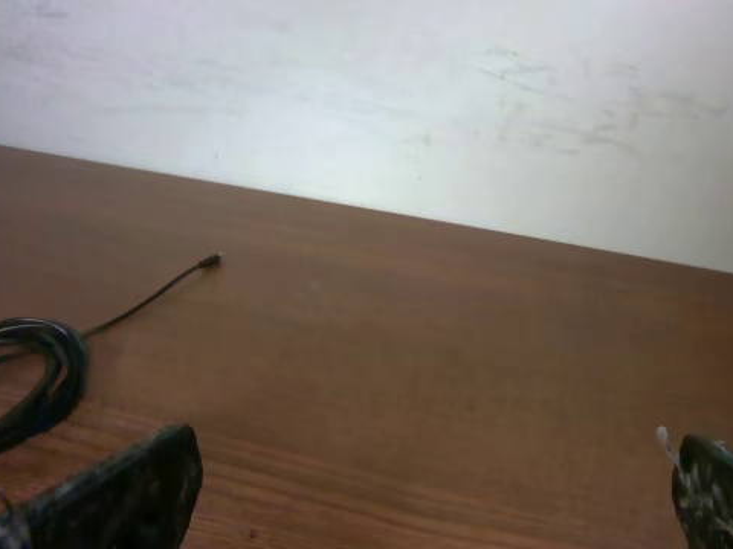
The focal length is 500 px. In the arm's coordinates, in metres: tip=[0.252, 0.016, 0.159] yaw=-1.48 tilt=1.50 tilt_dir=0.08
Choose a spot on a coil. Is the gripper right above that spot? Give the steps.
Coil: pixel (19, 383)
Where the gripper would land: below the image
Gap right in the image ≈ -0.251 m
Gap up in the image ≈ 0.172 m
Image right, in the arm's axes = (cos(yaw), sin(yaw)) = (cos(-1.48), sin(-1.48)) = (0.091, -0.996)
Image up, in the arm's axes = (-sin(yaw), cos(yaw)) = (0.996, 0.091)
Move = gap right × image right + gap up × image up = -0.251 × (0.091, -0.996) + 0.172 × (0.996, 0.091) = (0.148, 0.266) m
New position = tip + move = (0.252, 0.016) + (0.148, 0.266) = (0.400, 0.282) m
Distance to move = √(0.148² + 0.266²) = 0.304 m
Lined up (within 0.02 m)? 0.304 ≥ 0.02, so no
